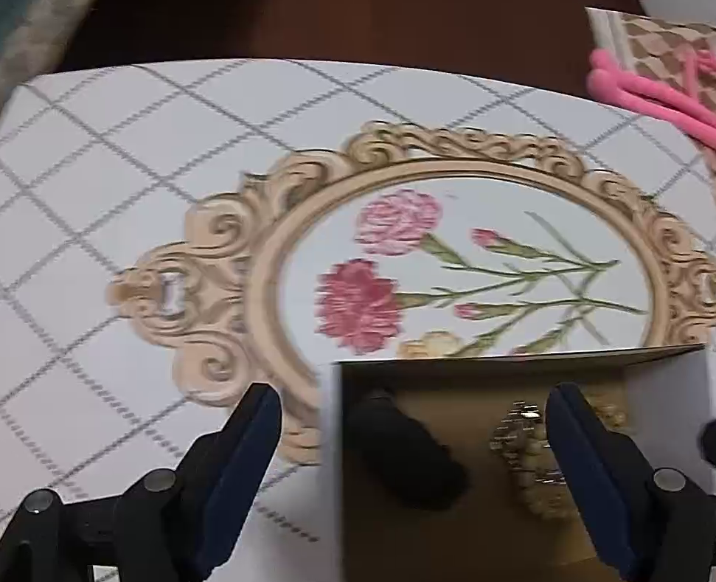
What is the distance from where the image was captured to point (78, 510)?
7.4 centimetres

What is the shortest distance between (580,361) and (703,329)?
154mm

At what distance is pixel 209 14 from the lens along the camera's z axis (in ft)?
2.73

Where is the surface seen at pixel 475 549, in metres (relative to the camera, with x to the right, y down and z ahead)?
(0.057, 0.136, 0.203)

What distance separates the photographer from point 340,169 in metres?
0.25

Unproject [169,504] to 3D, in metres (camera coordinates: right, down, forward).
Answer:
(-0.037, 0.041, 0.074)

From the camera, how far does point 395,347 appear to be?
230 millimetres

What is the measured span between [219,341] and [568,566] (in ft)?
0.74

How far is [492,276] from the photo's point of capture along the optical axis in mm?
243

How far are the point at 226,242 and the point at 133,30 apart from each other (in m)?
0.91

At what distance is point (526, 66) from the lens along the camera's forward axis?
0.87 meters

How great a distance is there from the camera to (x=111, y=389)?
0.695ft

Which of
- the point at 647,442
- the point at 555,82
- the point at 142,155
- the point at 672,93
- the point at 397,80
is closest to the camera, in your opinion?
the point at 647,442

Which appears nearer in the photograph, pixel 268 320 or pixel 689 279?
pixel 268 320

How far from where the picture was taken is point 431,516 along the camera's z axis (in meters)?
0.21

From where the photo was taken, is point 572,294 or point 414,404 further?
point 572,294

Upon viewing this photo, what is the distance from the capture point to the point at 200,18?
827mm

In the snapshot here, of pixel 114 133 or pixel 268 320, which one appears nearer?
pixel 268 320

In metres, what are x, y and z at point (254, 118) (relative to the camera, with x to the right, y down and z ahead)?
(-0.066, -0.104, 0.258)

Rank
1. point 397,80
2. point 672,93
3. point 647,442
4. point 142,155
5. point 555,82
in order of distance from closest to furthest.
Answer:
1. point 647,442
2. point 142,155
3. point 397,80
4. point 672,93
5. point 555,82

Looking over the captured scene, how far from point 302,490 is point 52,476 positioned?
0.475 feet

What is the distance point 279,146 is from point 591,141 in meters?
0.21

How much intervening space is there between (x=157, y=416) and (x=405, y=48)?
877 millimetres
